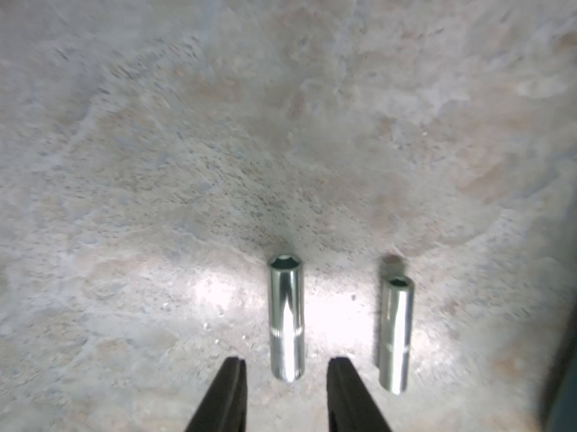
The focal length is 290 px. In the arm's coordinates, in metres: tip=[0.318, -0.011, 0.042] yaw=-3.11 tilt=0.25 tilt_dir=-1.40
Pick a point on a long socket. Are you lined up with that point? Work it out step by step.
Long socket: pixel (286, 317)
Where the gripper would land: (289, 319)
Error right in the image ≈ -0.002 m
Error up in the image ≈ 0.001 m
Image right, in the arm's axes = (cos(yaw), sin(yaw)) = (cos(-3.11), sin(-3.11)) = (-1.000, -0.032)
Image up, in the arm's axes = (-sin(yaw), cos(yaw)) = (0.032, -1.000)
Move = error right × image right + error up × image up = -0.002 × (-1.000, -0.032) + 0.001 × (0.032, -1.000) = (0.002, -0.001) m
Target = tip + move = (0.318, -0.011) + (0.002, -0.001) = (0.320, -0.012) m
Distance to move = √(0.002² + (-0.001)²) = 0.002 m
Lined up (within 0.02 m)? 0.002 < 0.02, so yes
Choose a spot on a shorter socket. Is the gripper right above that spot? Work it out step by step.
Shorter socket: pixel (396, 334)
Where the gripper would land: (289, 319)
Error right in the image ≈ 0.042 m
Error up in the image ≈ -0.002 m
Image right, in the arm's axes = (cos(yaw), sin(yaw)) = (cos(-3.11), sin(-3.11)) = (-1.000, -0.032)
Image up, in the arm's axes = (-sin(yaw), cos(yaw)) = (0.032, -1.000)
Move = error right × image right + error up × image up = 0.042 × (-1.000, -0.032) + (-0.002) × (0.032, -1.000) = (-0.042, 0.001) m
Target = tip + move = (0.318, -0.011) + (-0.042, 0.001) = (0.276, -0.010) m
Distance to move = √((-0.042)² + 0.001²) = 0.042 m
Lined up (within 0.02 m)? 0.042 ≥ 0.02, so no
